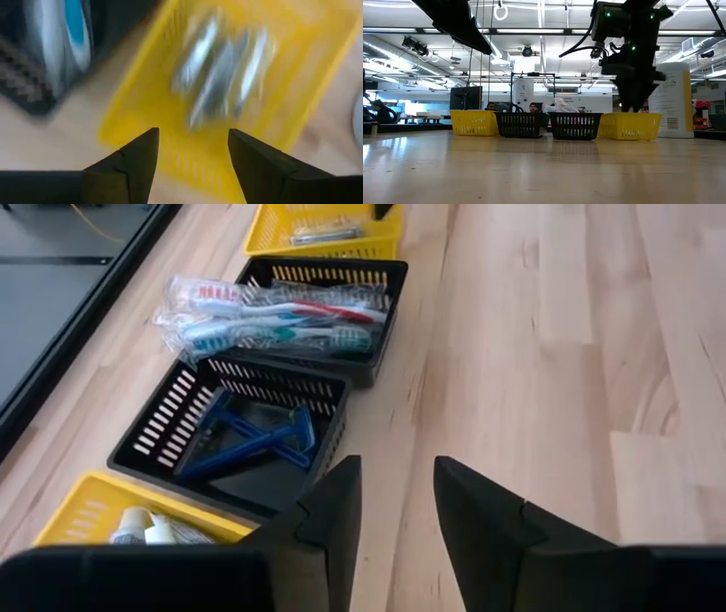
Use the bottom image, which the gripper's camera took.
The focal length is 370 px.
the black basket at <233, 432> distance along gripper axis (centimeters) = 19.6
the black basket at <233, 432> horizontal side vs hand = left
